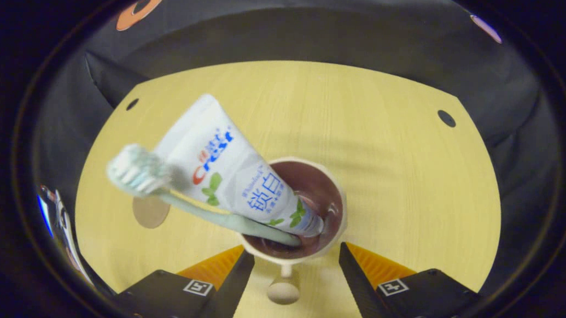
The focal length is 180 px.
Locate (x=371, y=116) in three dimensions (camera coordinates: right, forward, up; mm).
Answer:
(150, 266, 85)

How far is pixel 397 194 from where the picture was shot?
0.649 ft

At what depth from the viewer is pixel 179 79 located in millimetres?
388

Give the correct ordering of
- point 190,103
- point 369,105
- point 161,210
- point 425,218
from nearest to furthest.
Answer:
point 425,218 → point 161,210 → point 369,105 → point 190,103

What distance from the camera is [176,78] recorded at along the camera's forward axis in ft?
1.29

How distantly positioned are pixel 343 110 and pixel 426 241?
275mm

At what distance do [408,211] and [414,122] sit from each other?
194mm

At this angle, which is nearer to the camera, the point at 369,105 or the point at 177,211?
the point at 177,211

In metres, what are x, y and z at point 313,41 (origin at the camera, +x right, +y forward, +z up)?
(0.059, 0.302, 0.298)

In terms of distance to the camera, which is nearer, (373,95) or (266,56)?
(373,95)

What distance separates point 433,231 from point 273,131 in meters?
0.30

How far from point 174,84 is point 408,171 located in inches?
22.90

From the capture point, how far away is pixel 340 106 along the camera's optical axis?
0.925 ft

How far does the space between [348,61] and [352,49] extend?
0.139 feet

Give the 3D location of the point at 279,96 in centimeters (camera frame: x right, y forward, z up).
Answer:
(-0.8, 30.4, 13.1)

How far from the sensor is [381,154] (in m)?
0.23

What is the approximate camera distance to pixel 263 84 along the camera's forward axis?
1.070 feet

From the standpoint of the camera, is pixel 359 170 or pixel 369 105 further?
pixel 369 105

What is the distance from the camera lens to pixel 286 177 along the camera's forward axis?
14.2 cm

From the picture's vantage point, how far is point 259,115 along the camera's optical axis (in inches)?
11.12

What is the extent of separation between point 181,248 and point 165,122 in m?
0.28

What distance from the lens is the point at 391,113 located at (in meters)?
0.27

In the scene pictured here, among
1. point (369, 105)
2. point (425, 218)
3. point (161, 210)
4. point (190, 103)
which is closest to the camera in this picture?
point (425, 218)
